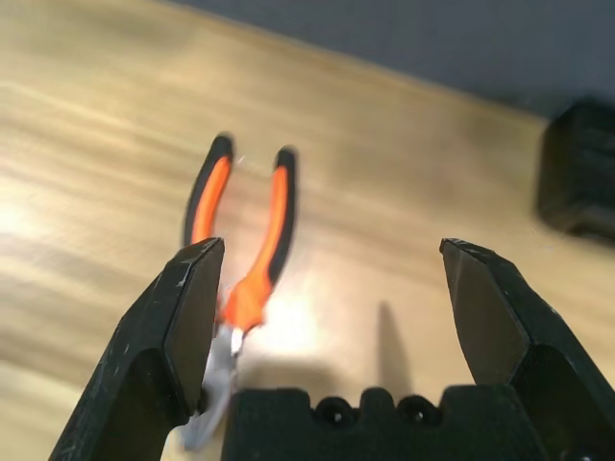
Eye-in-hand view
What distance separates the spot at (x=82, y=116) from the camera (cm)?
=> 22.4 centimeters
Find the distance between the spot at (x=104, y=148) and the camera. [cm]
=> 21.7 centimeters
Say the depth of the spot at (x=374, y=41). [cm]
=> 22.8 centimeters
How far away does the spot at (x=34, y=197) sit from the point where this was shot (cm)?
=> 20.4 centimeters
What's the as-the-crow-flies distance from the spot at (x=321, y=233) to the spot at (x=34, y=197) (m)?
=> 0.157 meters
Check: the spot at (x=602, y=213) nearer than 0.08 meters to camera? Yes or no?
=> no
